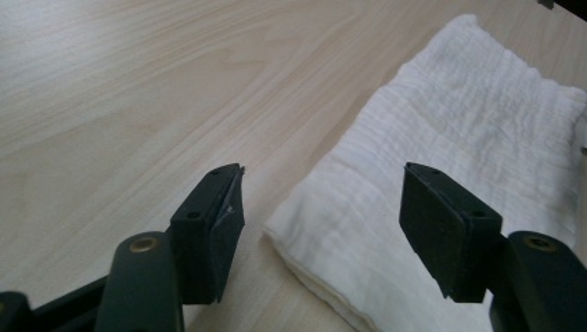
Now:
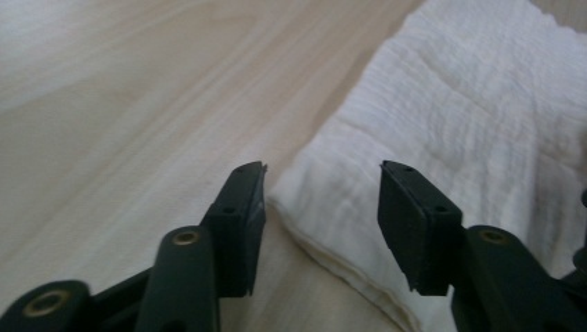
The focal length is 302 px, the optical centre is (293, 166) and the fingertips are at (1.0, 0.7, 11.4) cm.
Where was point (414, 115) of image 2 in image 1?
[401, 157]
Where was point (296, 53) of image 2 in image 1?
[299, 95]
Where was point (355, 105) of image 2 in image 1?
[347, 146]
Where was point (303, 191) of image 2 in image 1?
[296, 221]
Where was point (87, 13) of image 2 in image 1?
[122, 55]
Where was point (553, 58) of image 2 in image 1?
[536, 108]
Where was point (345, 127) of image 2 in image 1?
[337, 166]
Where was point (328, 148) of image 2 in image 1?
[321, 183]
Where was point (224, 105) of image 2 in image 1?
[232, 140]
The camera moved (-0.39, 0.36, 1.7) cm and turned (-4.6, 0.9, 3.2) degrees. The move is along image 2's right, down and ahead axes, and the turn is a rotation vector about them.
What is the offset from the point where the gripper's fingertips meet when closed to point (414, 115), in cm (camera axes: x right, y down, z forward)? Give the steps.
Same point in image 1: (401, 157)
Lens distortion: small
Corrected for the turn = (401, 157) rotated by (4.6, -0.9, -3.2) degrees = (395, 127)
Disparity in x = 395 - 414 = -19 px
Pixels from centre = 395 - 293 = 102 px
Depth = (focal length · move right - pixels from centre · move ahead) / disparity = (302 · (-0.39) - 102 · 1.7) / (-19) = (-117.78 - 173.4) / (-19) = -291.18 / (-19) = 15.3 cm
Right of the camera = (x - centre x) · depth / focal length = (414 - 293) · 15.3 / 302 = 6.1 cm
Down from the camera = (y - centre y) · depth / focal length = (115 - 166) · 15.3 / 302 = -2.6 cm
Offset = (right, down, depth) - fingertips = (6.1, -2.6, 15.3) - (1.0, 0.7, 11.4) = (5.1, -3.3, 3.9) cm
Is that point where the fingertips would close? no
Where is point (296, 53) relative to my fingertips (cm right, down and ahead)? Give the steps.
Same point in image 1: (299, 95)
Lens distortion: small
Corrected for the turn = (299, 95) rotated by (4.6, -0.9, -3.2) degrees = (290, 69)
Disparity in y = 69 - 53 = 16 px
Pixels from centre = 69 - 166 = -97 px
Depth = (focal length · move down - pixels from centre · move ahead) / disparity = (302 · 0.36 - (-97) · 1.7) / 16 = (108.72 - (-164.9)) / 16 = 273.62 / 16 = 17.1 cm
Right of the camera = (x - centre x) · depth / focal length = (296 - 293) · 17.1 / 302 = 0.2 cm
Down from the camera = (y - centre y) · depth / focal length = (53 - 166) · 17.1 / 302 = -6.4 cm
Offset = (right, down, depth) - fingertips = (0.2, -6.4, 17.1) - (1.0, 0.7, 11.4) = (-0.8, -7.1, 5.7) cm
Is that point where the fingertips would close? no
